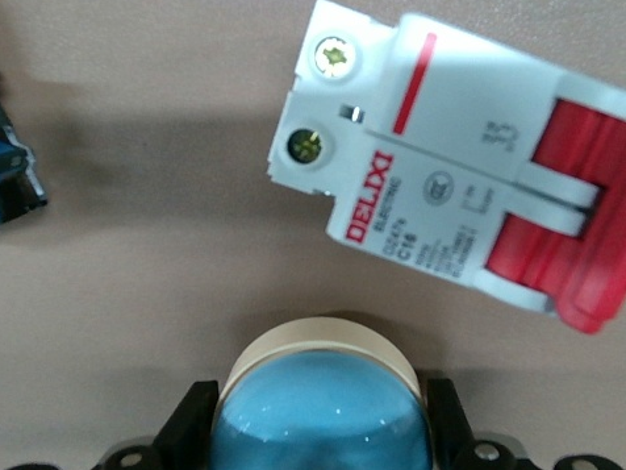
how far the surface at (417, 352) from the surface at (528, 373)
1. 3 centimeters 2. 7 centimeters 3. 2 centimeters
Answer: 1.
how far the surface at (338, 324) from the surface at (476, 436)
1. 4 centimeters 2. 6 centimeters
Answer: 2.
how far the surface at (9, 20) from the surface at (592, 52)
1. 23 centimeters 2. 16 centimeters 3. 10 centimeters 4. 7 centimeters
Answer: 2.
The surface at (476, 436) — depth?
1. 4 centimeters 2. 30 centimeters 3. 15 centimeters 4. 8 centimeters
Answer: 3.
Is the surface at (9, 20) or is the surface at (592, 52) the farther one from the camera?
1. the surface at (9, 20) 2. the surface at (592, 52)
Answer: 1.
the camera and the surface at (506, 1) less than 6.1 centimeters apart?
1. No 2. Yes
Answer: 1.
